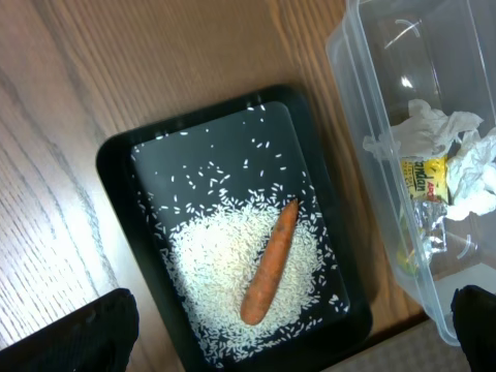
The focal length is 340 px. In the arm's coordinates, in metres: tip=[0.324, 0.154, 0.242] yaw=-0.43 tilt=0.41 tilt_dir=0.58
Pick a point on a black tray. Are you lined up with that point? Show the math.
Black tray: pixel (220, 144)
Going straight down, the gripper lands at: (234, 192)
Error right in the image ≈ -0.013 m
Error up in the image ≈ 0.048 m
Image right, in the arm's axes = (cos(yaw), sin(yaw)) = (cos(-0.43), sin(-0.43)) = (0.909, -0.417)
Image up, in the arm's axes = (-sin(yaw), cos(yaw)) = (0.417, 0.909)
Move = error right * image right + error up * image up = -0.013 * (0.909, -0.417) + 0.048 * (0.417, 0.909) = (0.008, 0.049) m
Goal = tip + move = (0.324, 0.154) + (0.008, 0.049) = (0.332, 0.203) m
Length of the move = sqrt(0.008^2 + 0.049^2) = 0.050 m
Lined up (within 0.02 m)? 0.050 >= 0.02, so no
